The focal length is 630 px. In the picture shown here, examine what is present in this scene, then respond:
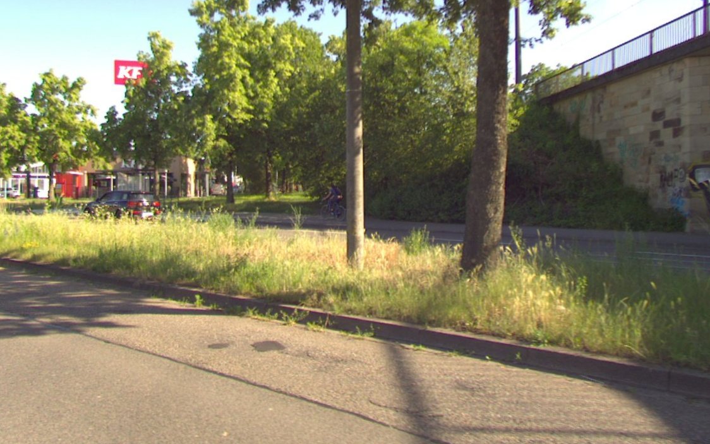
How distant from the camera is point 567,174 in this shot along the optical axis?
82.8 ft

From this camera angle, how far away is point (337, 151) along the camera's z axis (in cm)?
3354

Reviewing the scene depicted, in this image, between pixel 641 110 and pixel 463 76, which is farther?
pixel 463 76

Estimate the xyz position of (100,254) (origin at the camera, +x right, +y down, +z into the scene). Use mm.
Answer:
(-4450, 547, 10797)

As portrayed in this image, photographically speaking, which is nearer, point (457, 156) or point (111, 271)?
point (111, 271)

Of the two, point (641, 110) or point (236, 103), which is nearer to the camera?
point (641, 110)

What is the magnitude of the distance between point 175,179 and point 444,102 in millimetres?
53274

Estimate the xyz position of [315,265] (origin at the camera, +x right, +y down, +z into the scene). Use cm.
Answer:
(-55, 57, 855)

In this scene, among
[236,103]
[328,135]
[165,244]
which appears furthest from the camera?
[236,103]

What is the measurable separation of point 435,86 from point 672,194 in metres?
9.14

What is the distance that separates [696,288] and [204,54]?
121 feet

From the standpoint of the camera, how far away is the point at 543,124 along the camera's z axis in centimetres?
3024

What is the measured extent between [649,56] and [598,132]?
16.3 feet

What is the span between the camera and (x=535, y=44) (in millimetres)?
7698

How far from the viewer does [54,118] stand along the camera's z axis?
164ft

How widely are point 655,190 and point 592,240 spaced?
15467 millimetres

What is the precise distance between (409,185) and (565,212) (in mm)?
7314

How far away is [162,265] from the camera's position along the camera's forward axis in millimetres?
9226

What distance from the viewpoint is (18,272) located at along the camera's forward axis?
1054cm

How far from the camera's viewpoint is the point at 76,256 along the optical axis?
10590 millimetres

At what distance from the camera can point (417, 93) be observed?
29116 mm

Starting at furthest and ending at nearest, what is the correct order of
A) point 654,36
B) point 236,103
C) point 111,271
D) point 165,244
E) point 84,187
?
point 84,187 > point 236,103 > point 654,36 > point 165,244 > point 111,271

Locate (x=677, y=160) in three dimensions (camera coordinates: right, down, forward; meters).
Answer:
(10.76, -2.04, 21.79)
